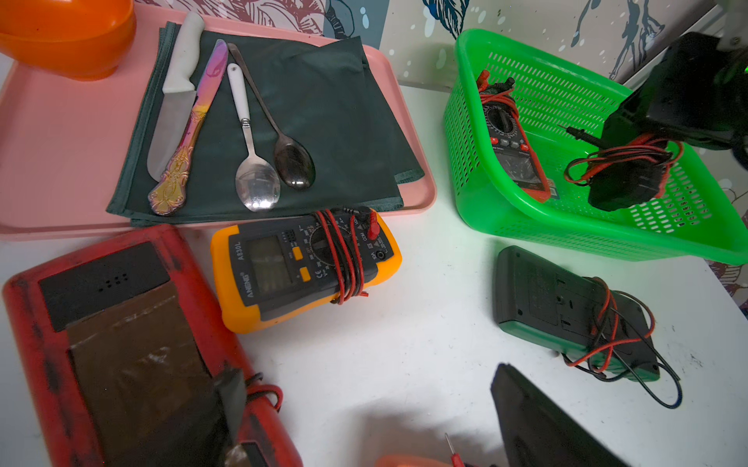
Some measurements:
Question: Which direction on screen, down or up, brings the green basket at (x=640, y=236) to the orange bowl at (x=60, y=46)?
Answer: up

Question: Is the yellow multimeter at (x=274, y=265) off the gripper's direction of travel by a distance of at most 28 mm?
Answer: no

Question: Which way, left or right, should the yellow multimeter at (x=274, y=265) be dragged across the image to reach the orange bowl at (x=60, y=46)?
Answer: left

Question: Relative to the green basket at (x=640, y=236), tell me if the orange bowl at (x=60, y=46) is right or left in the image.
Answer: left

